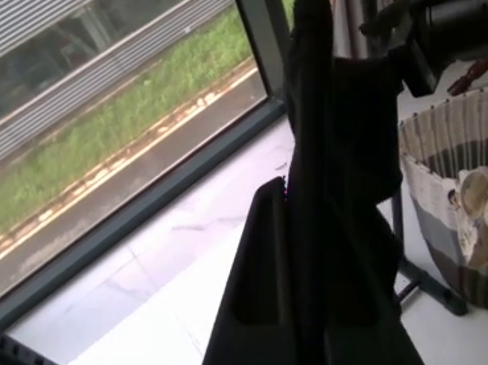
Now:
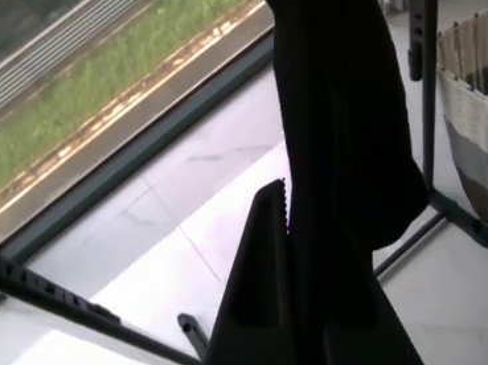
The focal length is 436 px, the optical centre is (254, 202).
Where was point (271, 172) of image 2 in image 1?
hidden
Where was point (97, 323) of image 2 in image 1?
out of view
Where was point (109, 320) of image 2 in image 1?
out of view
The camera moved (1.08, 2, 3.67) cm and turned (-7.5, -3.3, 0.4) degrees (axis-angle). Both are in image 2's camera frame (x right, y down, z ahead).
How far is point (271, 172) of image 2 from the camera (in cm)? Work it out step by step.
In image 1: hidden, so can't triangulate
Depth by eye ≈ 89.3 cm
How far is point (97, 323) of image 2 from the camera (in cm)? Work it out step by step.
In image 1: out of view, so can't triangulate
Depth by eye ≈ 48.3 cm
